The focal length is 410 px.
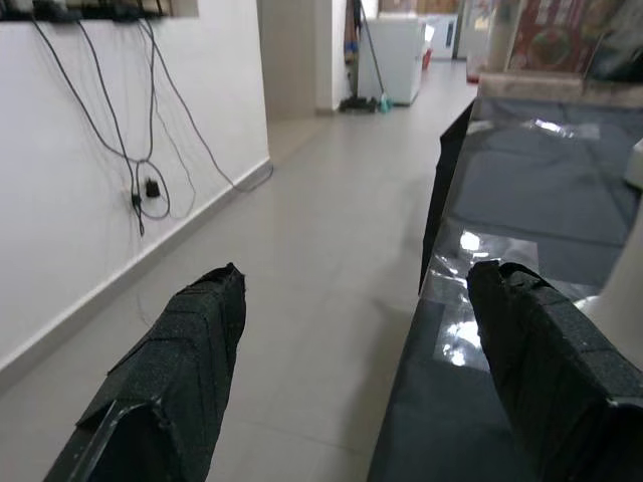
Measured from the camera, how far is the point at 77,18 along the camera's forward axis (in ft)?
3.466

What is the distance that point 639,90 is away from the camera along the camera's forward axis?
36.50 inches

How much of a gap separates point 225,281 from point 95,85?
1323mm

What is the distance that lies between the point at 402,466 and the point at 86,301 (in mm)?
1326

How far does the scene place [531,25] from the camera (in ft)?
3.171

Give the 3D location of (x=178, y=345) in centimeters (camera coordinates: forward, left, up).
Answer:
(6.9, 2.5, -1.9)

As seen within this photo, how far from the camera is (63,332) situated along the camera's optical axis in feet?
3.846

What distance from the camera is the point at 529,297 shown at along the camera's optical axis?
78 millimetres

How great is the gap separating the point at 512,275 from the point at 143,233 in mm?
1509

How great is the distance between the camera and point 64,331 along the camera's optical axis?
1.175 metres

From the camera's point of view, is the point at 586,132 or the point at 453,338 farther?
the point at 586,132

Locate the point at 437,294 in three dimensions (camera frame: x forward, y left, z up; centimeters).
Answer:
(25.6, -7.3, -3.7)

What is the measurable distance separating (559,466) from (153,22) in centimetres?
158.0

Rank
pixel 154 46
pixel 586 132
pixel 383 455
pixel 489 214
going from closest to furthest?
pixel 383 455, pixel 489 214, pixel 586 132, pixel 154 46

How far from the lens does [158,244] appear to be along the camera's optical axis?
4.963 feet

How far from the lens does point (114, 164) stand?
1.270 meters

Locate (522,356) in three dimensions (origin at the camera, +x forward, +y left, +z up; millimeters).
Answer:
(78, -39, -23)

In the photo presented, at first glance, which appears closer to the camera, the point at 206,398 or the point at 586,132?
the point at 206,398

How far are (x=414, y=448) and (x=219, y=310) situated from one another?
0.118 metres

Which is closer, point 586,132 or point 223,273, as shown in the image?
point 223,273

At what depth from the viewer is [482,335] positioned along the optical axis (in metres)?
0.098

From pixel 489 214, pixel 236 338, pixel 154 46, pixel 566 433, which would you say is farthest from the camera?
pixel 154 46

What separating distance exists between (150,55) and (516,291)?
152.1 centimetres
